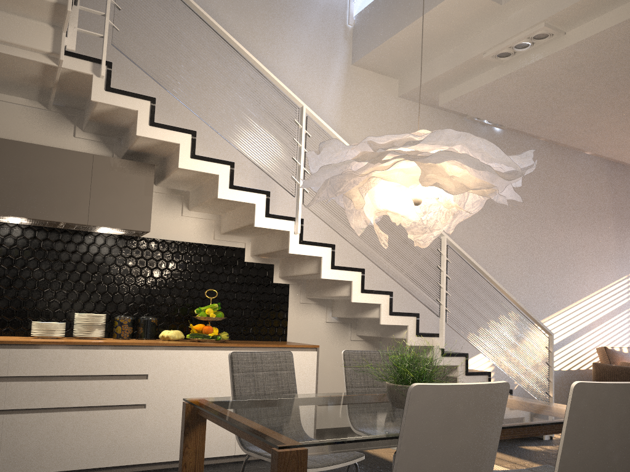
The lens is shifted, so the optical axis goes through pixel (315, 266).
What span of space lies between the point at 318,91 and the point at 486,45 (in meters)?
1.61

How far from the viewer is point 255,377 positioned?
9.37 feet

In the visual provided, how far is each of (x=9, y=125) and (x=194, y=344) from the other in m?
2.13

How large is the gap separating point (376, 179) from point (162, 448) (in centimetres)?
249

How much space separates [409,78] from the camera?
227 inches

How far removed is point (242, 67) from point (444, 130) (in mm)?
2307

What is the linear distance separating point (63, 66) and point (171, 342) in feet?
6.53

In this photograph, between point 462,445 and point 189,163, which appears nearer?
point 462,445

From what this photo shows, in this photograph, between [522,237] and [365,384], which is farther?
[522,237]

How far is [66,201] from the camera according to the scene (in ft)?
12.7

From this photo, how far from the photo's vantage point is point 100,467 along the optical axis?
3.64 metres

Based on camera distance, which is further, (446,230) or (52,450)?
(52,450)

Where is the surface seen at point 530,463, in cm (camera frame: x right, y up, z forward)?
(175, -161, 444)

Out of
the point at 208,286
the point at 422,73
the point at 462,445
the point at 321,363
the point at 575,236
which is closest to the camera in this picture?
the point at 462,445

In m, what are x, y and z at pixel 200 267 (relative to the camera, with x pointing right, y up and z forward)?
(-0.99, -0.01, 4.68)

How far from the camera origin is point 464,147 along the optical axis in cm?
240

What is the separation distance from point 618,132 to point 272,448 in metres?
6.33

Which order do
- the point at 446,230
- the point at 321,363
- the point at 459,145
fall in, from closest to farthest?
the point at 459,145
the point at 446,230
the point at 321,363

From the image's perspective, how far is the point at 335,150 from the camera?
245 cm

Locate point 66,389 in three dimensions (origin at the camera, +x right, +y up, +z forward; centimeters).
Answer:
(-163, -81, 356)

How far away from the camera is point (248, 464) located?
4061 mm

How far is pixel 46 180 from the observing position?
382 centimetres

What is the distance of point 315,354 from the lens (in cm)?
451
